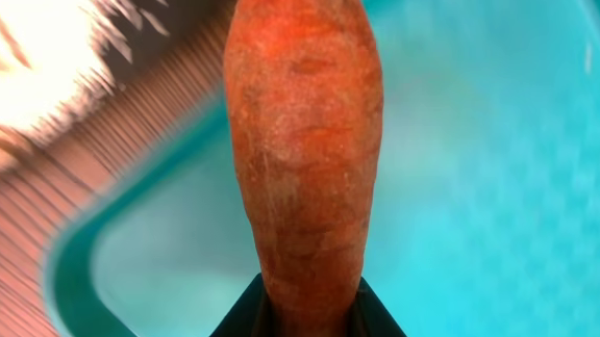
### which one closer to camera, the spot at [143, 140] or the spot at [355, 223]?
The spot at [355, 223]

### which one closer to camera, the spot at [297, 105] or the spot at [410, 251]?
The spot at [297, 105]

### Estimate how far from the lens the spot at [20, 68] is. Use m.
0.147 m

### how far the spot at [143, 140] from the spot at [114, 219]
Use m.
0.043 m

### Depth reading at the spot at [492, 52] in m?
0.154 m

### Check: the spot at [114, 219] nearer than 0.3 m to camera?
Yes

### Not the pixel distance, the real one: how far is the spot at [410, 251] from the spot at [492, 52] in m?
0.105 m

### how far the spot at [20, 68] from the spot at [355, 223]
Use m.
0.161 m

